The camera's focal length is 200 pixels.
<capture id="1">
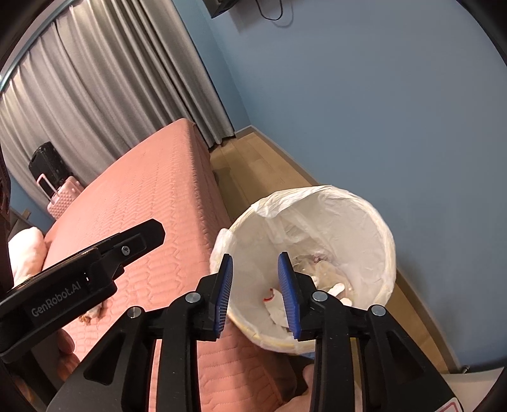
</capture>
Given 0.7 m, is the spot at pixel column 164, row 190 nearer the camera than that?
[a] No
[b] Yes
[b] Yes
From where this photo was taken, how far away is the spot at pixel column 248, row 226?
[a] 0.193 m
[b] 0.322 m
[b] 0.322 m
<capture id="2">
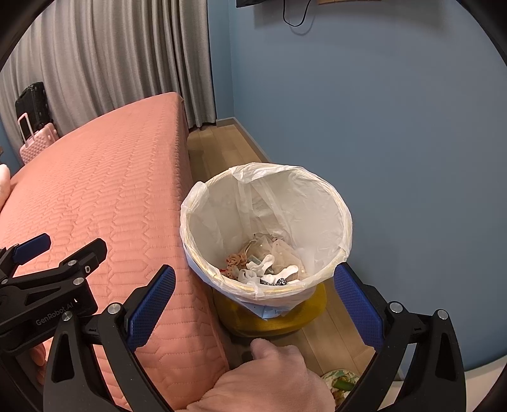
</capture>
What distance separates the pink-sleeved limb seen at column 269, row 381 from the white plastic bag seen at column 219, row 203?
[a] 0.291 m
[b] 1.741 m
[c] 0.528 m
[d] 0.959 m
[a] 0.291 m
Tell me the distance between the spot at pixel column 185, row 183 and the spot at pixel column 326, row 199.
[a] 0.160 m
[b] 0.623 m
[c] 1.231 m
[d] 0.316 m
[d] 0.316 m
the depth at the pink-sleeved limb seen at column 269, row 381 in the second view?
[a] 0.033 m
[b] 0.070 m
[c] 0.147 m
[c] 0.147 m
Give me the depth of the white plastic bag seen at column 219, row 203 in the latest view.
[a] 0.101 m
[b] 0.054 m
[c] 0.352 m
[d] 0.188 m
[c] 0.352 m
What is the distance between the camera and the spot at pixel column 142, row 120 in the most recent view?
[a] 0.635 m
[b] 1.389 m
[a] 0.635 m
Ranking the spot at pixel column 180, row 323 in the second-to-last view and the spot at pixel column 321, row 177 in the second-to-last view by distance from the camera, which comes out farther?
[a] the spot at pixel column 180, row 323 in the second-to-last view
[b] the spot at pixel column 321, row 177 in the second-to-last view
[b] the spot at pixel column 321, row 177 in the second-to-last view
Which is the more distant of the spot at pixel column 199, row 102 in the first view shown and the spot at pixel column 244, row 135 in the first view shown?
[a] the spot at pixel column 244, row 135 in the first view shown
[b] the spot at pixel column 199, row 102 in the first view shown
[a] the spot at pixel column 244, row 135 in the first view shown
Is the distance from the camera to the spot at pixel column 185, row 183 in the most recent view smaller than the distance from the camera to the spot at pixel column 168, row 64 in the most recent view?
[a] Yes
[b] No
[a] Yes
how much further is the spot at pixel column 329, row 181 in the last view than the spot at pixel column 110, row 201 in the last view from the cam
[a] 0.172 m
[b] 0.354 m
[b] 0.354 m
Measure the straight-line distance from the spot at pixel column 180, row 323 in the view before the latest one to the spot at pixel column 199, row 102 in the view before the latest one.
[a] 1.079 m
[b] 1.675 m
[b] 1.675 m
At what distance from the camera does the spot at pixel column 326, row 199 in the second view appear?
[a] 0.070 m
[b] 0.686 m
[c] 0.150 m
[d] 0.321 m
[d] 0.321 m
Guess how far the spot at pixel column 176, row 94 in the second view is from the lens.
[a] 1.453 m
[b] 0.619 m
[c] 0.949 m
[c] 0.949 m
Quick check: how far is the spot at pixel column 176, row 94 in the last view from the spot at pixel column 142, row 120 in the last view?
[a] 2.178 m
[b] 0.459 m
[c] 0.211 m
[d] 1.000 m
[b] 0.459 m
